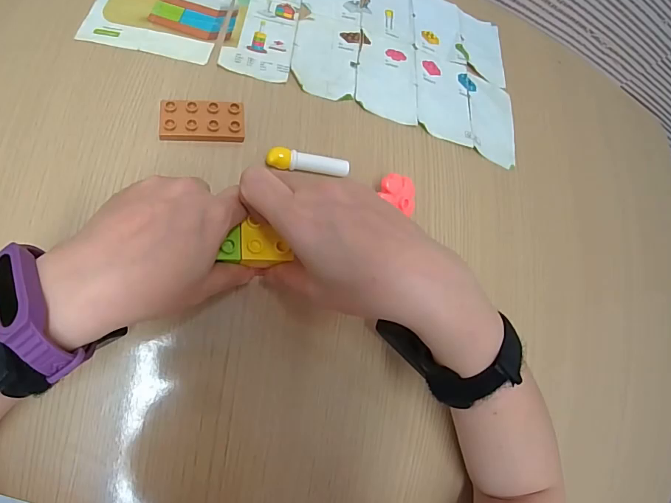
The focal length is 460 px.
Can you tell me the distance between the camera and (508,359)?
23.8 cm

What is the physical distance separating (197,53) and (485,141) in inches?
10.77

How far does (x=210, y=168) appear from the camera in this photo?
0.323 metres

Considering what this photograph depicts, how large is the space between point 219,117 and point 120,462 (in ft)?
0.845

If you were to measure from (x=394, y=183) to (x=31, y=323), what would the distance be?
265mm

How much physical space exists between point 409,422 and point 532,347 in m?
0.147

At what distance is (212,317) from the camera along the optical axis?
298 mm

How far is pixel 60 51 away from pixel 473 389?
394 millimetres

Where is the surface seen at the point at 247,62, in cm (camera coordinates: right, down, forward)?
(-6.4, -15.9, 35.3)

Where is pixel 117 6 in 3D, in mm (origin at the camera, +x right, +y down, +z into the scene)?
(-174, -228, 331)

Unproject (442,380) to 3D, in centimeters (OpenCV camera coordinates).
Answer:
(6.5, 7.1, 25.4)

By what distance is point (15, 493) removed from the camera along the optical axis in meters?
0.217

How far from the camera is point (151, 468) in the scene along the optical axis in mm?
259

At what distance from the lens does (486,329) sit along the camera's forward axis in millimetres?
236

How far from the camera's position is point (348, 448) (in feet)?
1.015

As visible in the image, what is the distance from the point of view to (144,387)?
26.8 centimetres

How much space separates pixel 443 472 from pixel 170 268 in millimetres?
272

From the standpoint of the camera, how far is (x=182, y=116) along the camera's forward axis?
31.1 cm
